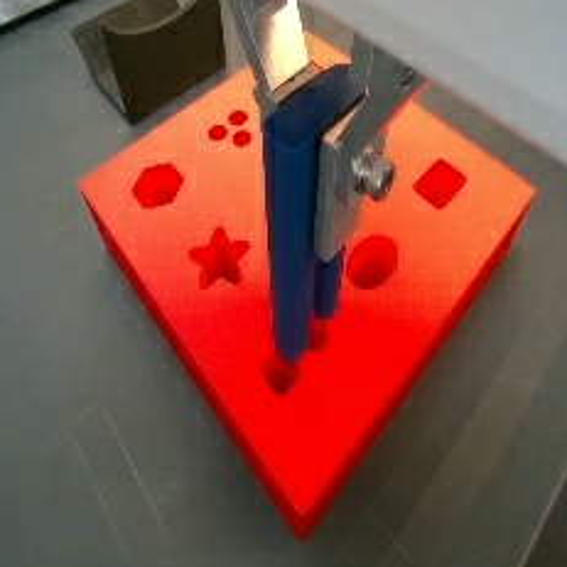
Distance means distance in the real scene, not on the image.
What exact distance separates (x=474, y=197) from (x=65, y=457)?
0.292 meters

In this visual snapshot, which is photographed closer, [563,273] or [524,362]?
[524,362]

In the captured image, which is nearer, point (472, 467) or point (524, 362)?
point (472, 467)

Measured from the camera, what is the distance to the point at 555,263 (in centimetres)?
29.3

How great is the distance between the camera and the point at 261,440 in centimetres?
18.7

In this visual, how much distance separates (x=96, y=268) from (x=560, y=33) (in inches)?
12.12

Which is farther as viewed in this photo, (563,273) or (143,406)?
(563,273)

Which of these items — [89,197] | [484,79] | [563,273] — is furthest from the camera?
[563,273]

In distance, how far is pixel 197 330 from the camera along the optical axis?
0.216m

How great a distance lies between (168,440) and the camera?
0.780ft

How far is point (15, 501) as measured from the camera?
0.731 ft

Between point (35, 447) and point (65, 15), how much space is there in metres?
0.431

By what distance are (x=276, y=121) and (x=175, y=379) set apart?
0.177 m

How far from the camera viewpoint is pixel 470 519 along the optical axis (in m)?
0.213

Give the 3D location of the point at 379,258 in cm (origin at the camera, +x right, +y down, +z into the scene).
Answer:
(6.3, -1.2, 25.2)

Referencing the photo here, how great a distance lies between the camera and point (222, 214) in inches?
10.03

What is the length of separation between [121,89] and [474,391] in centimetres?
35.3

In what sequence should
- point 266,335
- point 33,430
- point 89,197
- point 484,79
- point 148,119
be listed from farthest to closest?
point 148,119 > point 89,197 > point 33,430 > point 266,335 > point 484,79

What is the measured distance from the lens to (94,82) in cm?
41.8

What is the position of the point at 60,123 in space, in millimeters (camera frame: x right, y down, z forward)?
(-224, -120, 386)

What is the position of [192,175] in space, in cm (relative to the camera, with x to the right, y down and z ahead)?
(-6.4, -5.7, 27.2)

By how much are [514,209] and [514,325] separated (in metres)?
0.062

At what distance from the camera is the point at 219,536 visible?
0.697ft
